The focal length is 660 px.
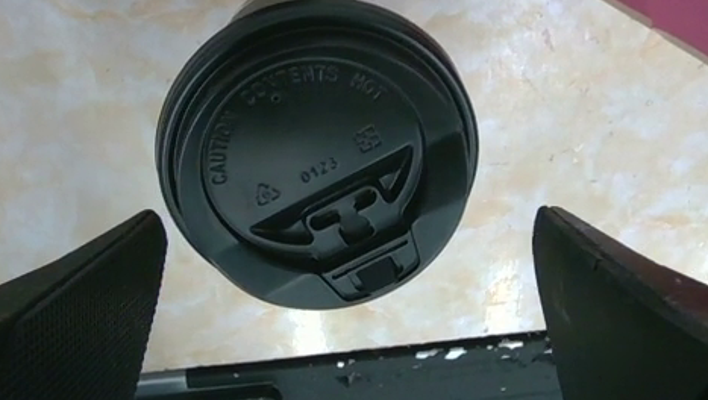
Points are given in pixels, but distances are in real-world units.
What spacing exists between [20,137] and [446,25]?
19.1 cm

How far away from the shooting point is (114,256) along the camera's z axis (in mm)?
117

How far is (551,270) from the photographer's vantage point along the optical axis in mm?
138

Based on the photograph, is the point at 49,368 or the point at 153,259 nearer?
the point at 49,368

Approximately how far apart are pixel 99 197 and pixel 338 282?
0.541ft

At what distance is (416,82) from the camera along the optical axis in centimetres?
15.9

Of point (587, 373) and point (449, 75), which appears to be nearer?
point (587, 373)

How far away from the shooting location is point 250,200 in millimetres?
168

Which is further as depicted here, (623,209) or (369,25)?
(623,209)

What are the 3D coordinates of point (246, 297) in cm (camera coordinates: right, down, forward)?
(-5.5, 4.9, 33.9)

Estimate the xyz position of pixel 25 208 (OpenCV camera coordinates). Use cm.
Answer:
(-15.0, 0.4, 29.8)

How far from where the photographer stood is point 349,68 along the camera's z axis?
155 mm

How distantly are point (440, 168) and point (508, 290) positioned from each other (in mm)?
203

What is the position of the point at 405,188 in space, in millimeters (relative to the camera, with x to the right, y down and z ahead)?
(13, -3, 172)

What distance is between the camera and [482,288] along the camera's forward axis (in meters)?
0.355

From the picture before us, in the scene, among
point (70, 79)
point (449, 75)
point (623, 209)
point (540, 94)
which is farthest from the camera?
point (623, 209)

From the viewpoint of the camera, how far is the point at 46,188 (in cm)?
29.4

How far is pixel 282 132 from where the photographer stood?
0.160 meters

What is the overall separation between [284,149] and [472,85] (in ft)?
0.511

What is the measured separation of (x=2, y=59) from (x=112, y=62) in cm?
4.4

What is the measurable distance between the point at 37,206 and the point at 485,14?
0.220 meters

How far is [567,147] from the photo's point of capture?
1.043 ft

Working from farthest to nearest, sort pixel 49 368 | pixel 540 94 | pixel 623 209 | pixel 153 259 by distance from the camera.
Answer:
pixel 623 209, pixel 540 94, pixel 153 259, pixel 49 368
